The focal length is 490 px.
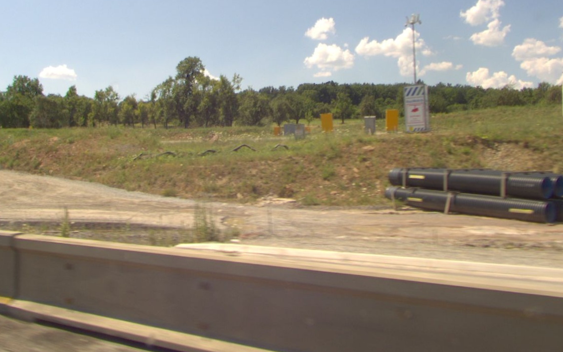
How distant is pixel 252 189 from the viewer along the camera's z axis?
23.2 metres

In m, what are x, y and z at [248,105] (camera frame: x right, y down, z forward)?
(-5.43, -10.92, 78.96)

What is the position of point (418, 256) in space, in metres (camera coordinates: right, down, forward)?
(2.31, 1.32, 8.80)

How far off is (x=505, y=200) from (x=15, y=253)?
15770 mm

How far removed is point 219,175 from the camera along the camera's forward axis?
24.3m

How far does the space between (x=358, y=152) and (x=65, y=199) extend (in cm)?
1419

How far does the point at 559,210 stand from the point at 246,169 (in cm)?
1328

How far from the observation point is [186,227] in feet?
45.2

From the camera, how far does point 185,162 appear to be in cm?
2638

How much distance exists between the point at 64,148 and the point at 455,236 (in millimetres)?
25974

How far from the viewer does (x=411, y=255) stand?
29.2 ft

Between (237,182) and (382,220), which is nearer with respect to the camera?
(382,220)

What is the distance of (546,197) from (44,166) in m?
25.8

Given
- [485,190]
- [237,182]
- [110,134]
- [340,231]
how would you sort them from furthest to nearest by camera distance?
1. [110,134]
2. [237,182]
3. [485,190]
4. [340,231]

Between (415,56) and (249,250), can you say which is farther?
(415,56)

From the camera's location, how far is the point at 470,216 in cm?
1808

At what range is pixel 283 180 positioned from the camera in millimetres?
23786

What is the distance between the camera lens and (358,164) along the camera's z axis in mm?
24294

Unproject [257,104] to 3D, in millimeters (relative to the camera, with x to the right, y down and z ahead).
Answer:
(-4009, -11241, 79575)

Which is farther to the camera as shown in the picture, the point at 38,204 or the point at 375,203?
the point at 375,203

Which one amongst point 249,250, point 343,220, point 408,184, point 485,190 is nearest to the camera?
point 249,250

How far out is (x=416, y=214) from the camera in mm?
18694

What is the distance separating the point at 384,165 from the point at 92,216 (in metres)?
14.4
